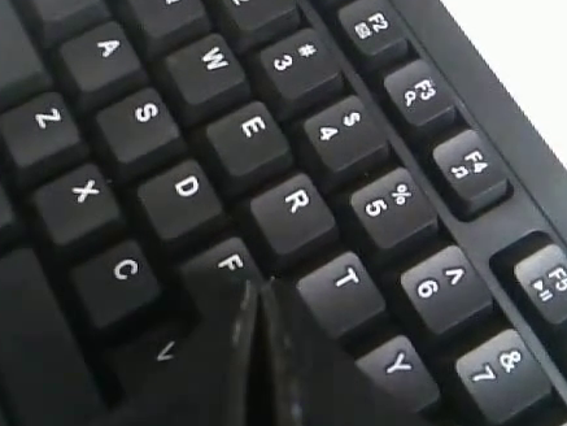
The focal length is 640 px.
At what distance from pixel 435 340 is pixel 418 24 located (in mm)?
69

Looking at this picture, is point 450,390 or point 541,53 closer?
point 450,390

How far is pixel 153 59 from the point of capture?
14.0cm

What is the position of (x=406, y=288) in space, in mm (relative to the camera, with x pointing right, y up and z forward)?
(24, -15, 128)

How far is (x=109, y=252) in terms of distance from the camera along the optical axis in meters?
0.127

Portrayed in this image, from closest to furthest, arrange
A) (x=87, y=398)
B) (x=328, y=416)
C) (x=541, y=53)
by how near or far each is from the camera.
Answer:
1. (x=328, y=416)
2. (x=87, y=398)
3. (x=541, y=53)

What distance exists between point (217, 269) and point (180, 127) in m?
0.032

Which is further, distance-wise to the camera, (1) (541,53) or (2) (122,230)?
(1) (541,53)

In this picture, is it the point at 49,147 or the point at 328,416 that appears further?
the point at 49,147

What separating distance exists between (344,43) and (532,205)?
5.3 cm

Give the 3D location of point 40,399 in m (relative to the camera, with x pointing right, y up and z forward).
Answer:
(-0.046, -0.035, 0.120)

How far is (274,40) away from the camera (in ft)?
0.467

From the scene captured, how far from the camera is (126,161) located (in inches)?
5.17

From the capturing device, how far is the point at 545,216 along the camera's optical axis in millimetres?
136

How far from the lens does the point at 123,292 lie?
4.94 inches

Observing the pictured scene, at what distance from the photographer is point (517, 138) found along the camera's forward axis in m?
0.139

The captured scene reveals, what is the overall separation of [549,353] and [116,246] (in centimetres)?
8.7

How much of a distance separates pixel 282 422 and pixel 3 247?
0.082m

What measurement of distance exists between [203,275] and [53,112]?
0.048 m

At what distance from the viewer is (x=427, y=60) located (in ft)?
0.469

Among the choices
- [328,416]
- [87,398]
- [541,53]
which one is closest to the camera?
[328,416]

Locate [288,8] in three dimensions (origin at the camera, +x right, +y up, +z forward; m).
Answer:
(0.001, 0.046, 0.142)

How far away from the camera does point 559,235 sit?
13.5 centimetres
